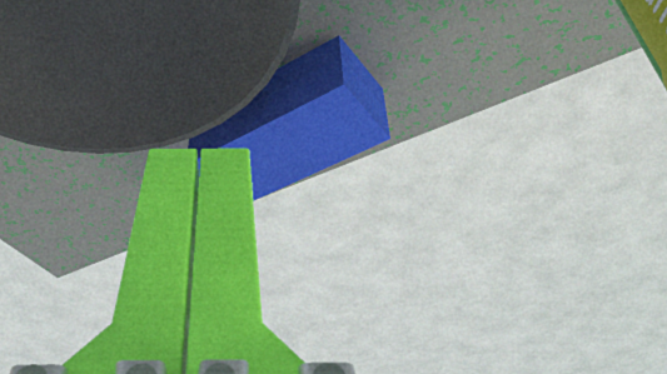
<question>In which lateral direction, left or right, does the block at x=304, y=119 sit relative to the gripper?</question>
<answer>Pretty sure it's right.</answer>
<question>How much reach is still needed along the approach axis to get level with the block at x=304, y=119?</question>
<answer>The block at x=304, y=119 is 5.2 inches ahead.</answer>
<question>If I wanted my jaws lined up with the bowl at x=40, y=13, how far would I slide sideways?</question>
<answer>3.2 inches left, more or less.</answer>
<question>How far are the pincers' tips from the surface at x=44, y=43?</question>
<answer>The surface at x=44, y=43 is 7.9 inches away.</answer>
